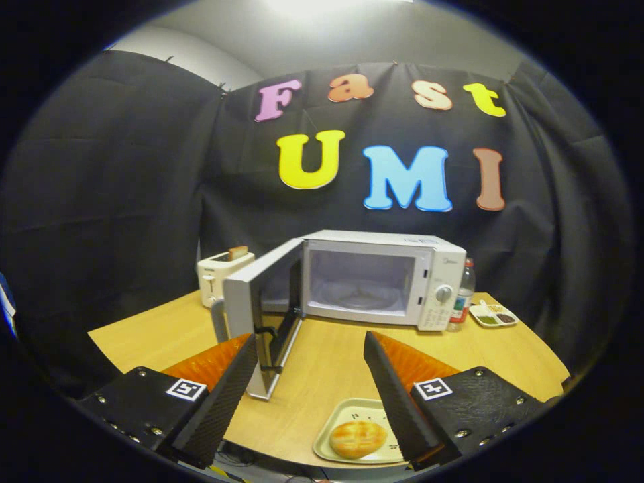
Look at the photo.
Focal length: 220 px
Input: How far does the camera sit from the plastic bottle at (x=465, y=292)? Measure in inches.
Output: Roughly 16.9 inches
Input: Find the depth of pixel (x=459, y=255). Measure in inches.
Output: Roughly 15.7 inches
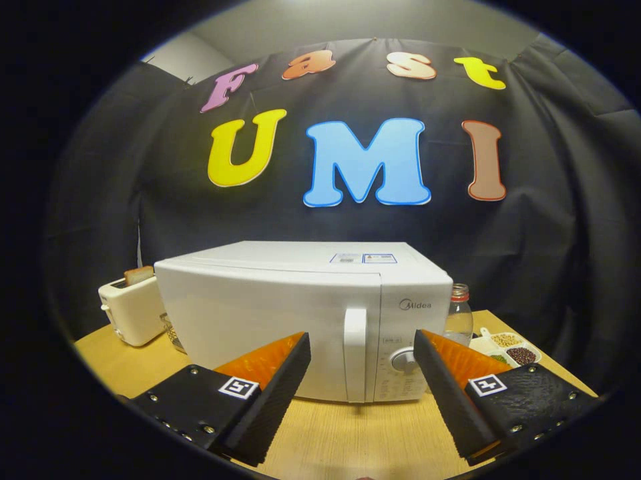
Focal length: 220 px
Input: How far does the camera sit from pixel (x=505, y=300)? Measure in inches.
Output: Roughly 17.4 inches
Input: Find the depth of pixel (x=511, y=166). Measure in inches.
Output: Roughly 16.6 inches
